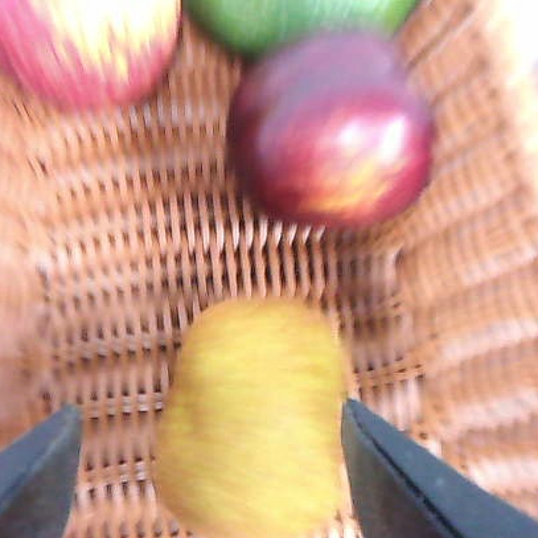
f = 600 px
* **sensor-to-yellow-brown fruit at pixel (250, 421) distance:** 162 millimetres
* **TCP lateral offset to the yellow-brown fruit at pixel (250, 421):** right by 9 millimetres
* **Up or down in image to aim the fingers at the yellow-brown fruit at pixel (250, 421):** down
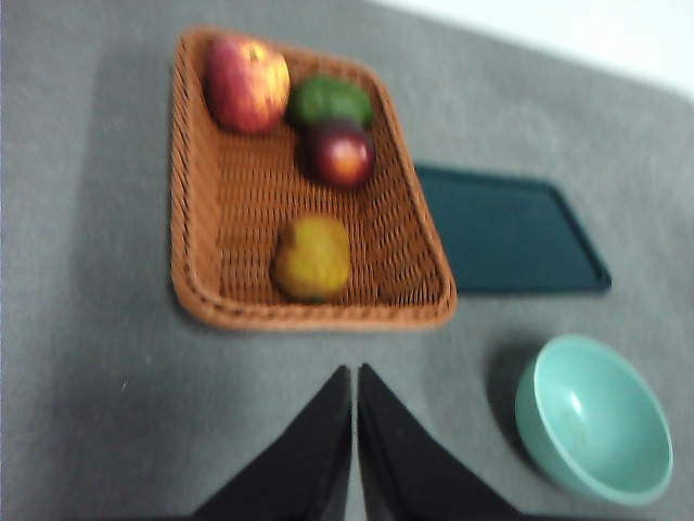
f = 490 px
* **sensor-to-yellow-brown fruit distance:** 338 millimetres
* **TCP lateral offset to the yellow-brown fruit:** left by 31 millimetres
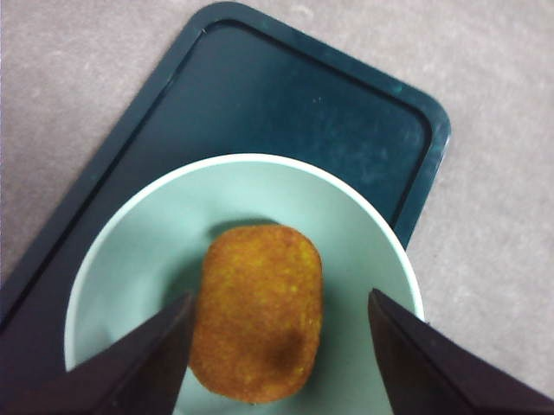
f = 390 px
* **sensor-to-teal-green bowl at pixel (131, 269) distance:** 157 millimetres
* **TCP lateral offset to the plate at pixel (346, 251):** right by 26 millimetres
